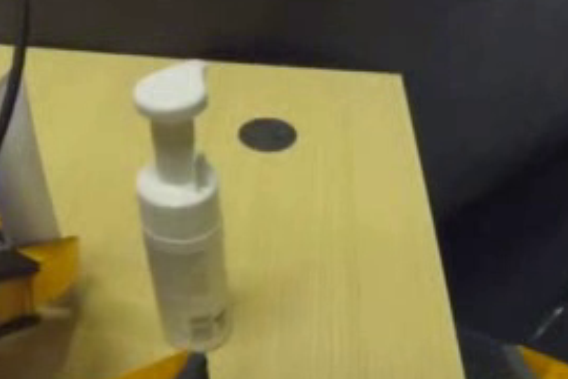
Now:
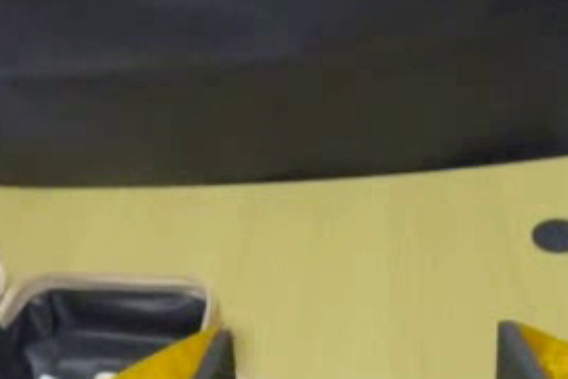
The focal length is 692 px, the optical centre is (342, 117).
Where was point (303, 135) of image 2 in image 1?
[63, 5]
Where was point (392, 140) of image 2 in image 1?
[144, 20]
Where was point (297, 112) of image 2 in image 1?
out of view
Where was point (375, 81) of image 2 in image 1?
out of view
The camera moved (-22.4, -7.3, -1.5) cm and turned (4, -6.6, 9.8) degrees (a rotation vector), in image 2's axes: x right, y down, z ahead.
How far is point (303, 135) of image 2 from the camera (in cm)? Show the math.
In image 1: (63, 5)
Lens distortion: too large to triangulate
Estimated depth ≈ 86.9 cm
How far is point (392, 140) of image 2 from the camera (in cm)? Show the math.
In image 1: (144, 20)
Lens distortion: too large to triangulate
Estimated depth ≈ 86.1 cm
